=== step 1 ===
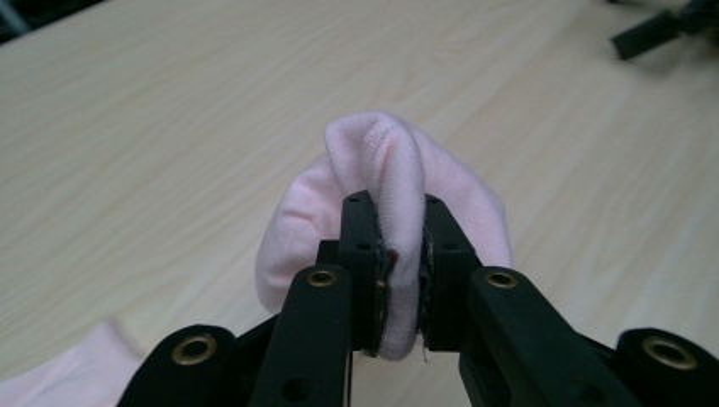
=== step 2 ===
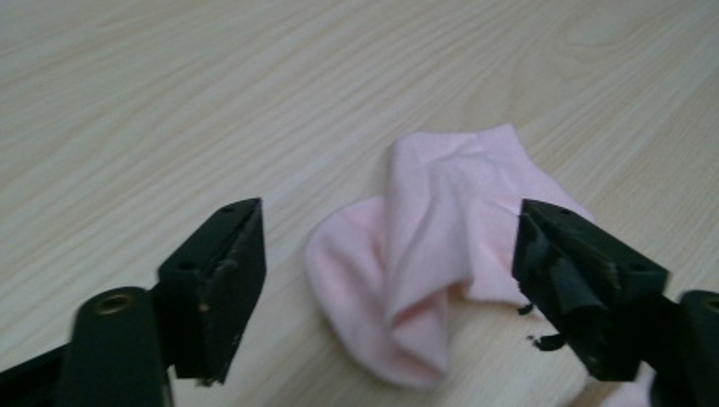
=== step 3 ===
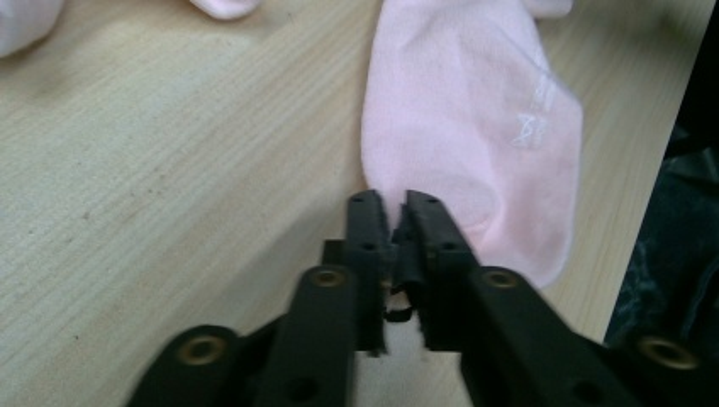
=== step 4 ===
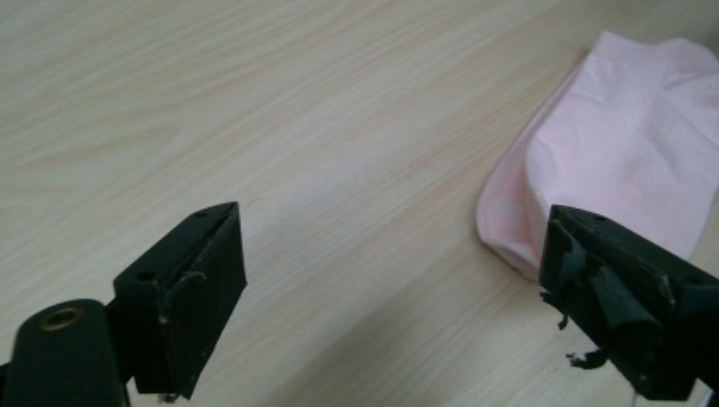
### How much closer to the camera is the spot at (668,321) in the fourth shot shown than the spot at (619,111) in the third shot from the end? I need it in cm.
13.4

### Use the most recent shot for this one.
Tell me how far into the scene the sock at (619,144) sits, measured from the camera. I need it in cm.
18.8

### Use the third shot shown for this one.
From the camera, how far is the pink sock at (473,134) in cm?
11.9

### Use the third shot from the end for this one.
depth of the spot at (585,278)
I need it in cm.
7.2

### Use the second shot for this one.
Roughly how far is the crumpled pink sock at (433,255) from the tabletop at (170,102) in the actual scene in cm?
14.7

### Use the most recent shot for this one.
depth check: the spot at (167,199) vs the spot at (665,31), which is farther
spot at (665,31)

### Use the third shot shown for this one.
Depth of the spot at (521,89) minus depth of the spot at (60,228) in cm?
3.0

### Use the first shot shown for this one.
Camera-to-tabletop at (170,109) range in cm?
30.2

